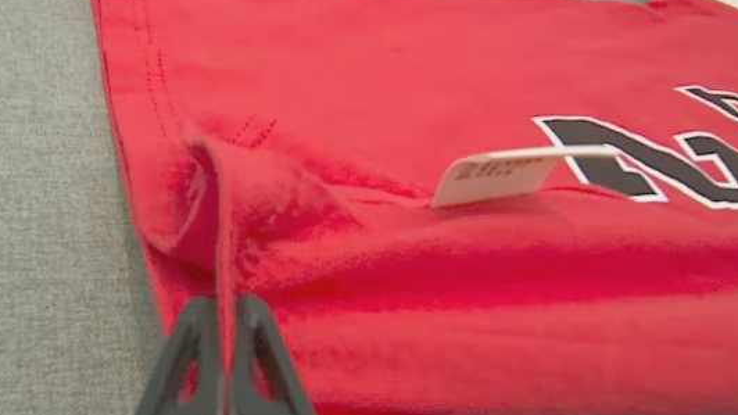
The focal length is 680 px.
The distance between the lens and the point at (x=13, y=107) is 17.9 cm.
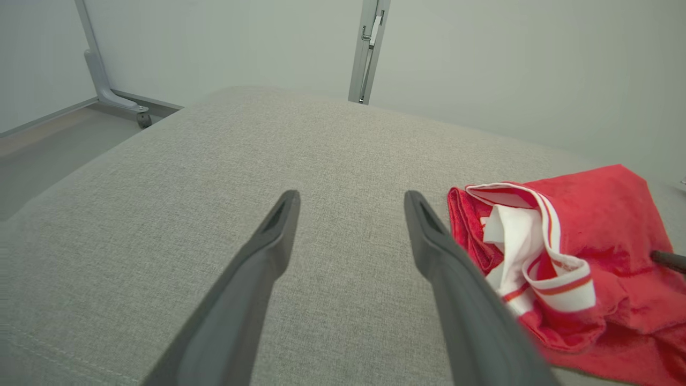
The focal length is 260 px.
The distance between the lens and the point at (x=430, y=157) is 32.4 cm.
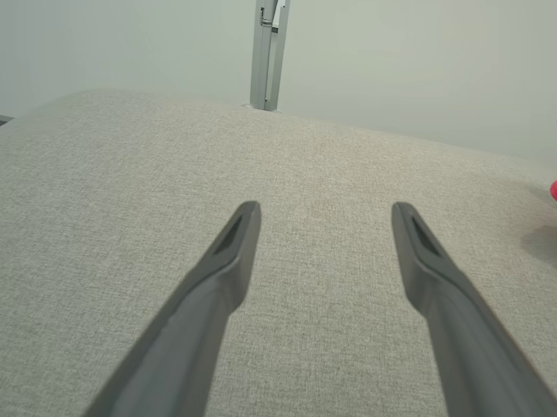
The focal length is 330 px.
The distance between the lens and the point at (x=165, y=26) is 66.2 cm.
